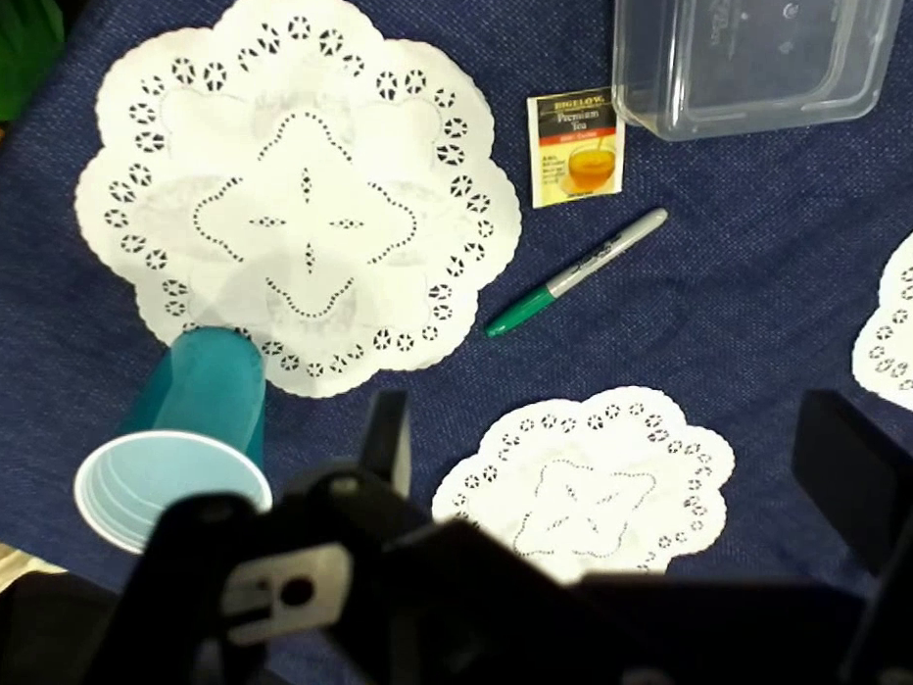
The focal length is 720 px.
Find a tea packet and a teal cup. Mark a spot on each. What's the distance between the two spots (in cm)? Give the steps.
Tea packet: at (578, 148), depth ≈ 41.1 cm
Teal cup: at (197, 415), depth ≈ 36.8 cm
Difference in the image plane ≈ 25.0 cm
Depth difference = 41.1 − 36.8 = 4.3 cm
Distance = √(difference in the image plane² + depth difference²) = √(25.0² + 4.3²) = 25.4 cm
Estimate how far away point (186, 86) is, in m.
0.37
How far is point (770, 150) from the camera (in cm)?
43.0
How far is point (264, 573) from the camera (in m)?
0.11
